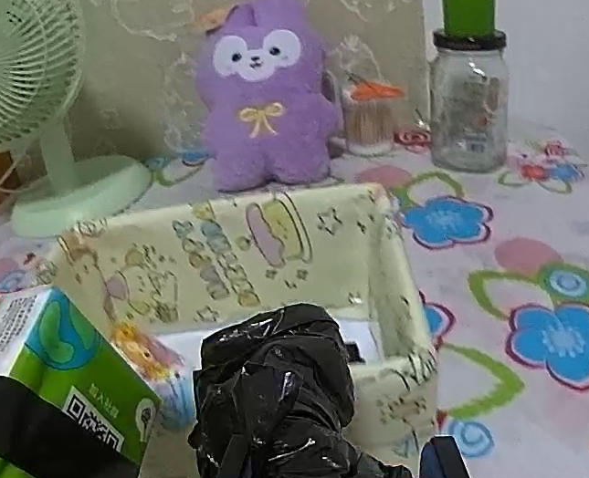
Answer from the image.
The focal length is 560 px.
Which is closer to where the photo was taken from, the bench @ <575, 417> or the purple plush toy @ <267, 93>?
I'd say the bench.
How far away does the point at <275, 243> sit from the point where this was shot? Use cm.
About 32.8 cm from the camera.
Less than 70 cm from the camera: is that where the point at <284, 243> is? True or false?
true
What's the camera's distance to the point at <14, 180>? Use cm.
Close to 71.6 cm.
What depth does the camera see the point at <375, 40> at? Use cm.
I'd say 62.7 cm.
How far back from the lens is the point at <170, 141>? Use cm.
About 70.1 cm from the camera.
